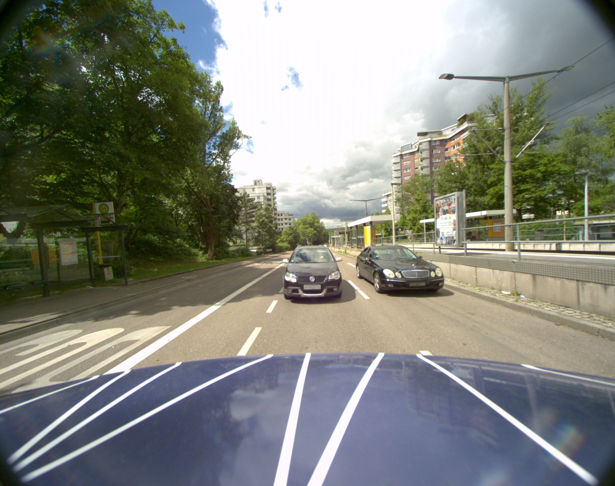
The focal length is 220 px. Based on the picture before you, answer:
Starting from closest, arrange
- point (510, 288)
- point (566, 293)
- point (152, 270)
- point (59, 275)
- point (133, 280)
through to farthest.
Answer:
point (566, 293)
point (510, 288)
point (133, 280)
point (59, 275)
point (152, 270)

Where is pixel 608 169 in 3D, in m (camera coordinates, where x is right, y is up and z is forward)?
(47.70, 12.06, 34.42)

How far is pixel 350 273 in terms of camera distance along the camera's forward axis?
39.3ft

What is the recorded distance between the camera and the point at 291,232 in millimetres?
64992

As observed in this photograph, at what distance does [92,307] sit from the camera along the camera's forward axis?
6004 mm

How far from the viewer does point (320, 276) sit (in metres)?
6.16

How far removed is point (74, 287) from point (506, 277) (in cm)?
1627

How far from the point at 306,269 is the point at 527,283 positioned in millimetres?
5246

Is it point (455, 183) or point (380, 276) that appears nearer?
point (380, 276)

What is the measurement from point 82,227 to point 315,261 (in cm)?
775

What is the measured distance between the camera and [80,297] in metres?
7.61

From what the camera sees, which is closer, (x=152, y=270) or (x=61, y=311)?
(x=61, y=311)

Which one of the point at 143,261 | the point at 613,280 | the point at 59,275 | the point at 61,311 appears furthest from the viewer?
the point at 143,261

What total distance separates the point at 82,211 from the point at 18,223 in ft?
22.3

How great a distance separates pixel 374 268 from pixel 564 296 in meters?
4.05

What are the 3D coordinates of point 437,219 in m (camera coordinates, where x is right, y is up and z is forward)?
(4.91, 0.97, 8.25)

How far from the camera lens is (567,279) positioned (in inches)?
158

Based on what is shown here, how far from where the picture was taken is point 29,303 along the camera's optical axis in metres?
6.83

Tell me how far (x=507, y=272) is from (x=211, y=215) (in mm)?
23095

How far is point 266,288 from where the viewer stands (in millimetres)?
8519

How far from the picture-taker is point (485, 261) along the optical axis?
6.81 meters

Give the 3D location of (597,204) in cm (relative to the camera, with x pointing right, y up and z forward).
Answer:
(3783, 533, 2828)

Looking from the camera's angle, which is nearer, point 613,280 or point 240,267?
point 613,280
